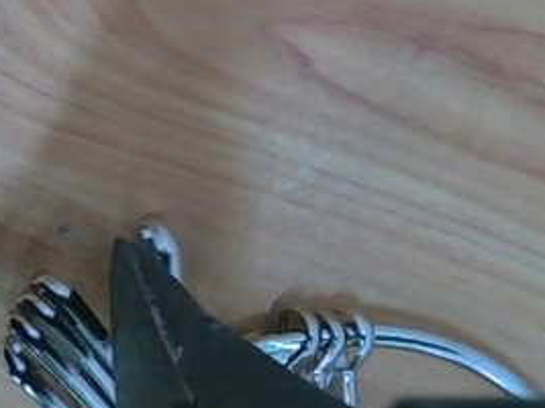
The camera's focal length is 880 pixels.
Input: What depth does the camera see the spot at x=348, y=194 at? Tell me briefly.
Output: Roughly 6 in from the viewpoint.
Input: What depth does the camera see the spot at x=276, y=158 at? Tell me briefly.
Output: Roughly 6 in from the viewpoint.
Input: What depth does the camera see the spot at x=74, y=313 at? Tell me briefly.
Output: Roughly 6 in from the viewpoint.
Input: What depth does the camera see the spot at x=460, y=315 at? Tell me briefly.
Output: Roughly 6 in from the viewpoint.
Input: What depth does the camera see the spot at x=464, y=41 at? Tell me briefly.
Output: Roughly 6 in from the viewpoint.
